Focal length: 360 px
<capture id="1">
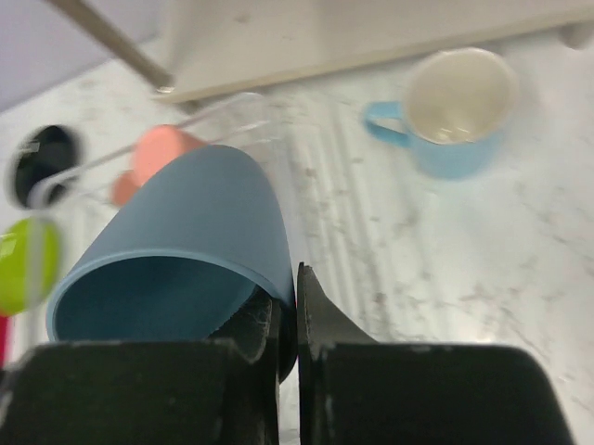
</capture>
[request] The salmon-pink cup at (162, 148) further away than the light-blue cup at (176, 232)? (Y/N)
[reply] Y
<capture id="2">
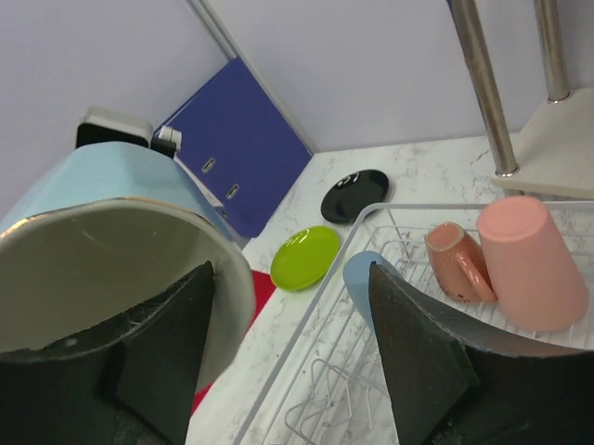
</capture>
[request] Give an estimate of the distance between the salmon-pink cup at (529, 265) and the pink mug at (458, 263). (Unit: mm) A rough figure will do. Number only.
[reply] 84
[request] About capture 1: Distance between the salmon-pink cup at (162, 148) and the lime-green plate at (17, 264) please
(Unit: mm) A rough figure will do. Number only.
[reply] 415
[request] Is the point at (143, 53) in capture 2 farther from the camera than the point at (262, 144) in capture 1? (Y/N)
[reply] Y
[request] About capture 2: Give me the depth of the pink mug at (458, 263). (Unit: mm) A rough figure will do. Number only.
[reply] 406
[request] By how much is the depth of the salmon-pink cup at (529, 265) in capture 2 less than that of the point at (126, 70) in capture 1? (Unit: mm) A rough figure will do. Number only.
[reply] 233
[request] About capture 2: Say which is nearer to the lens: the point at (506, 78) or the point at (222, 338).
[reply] point at (222, 338)
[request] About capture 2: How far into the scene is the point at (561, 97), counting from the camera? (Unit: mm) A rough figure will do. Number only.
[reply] 526
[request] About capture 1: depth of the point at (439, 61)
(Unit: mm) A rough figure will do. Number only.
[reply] 280
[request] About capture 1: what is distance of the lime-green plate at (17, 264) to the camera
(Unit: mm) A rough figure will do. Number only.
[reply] 543
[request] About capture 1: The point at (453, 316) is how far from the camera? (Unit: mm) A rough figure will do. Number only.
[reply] 334
